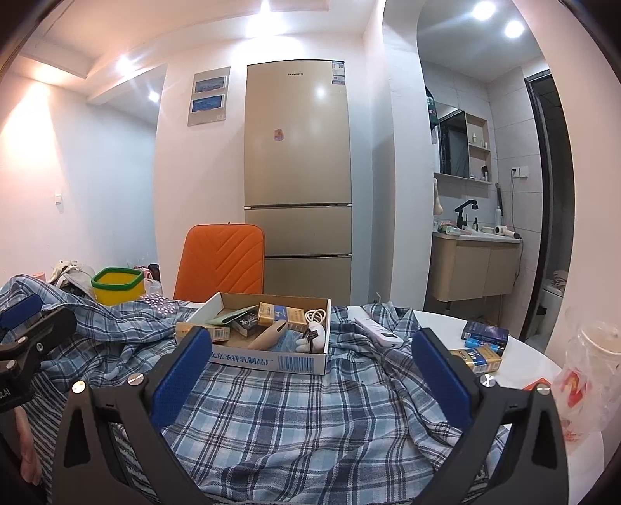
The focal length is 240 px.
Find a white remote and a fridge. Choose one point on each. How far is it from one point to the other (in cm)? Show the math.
White remote: pixel (376, 332), depth ≈ 36.6 cm
Fridge: pixel (296, 128), depth ≈ 103.8 cm
Gap across the image ≈ 77.6 cm
Depth gap = 103.8 − 36.6 = 67.2 cm
Distance = √(gap across the image² + depth gap²) = √(77.6² + 67.2²) = 102.7 cm
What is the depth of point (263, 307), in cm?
43.5
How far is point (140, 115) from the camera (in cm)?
227.1
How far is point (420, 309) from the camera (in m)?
1.34
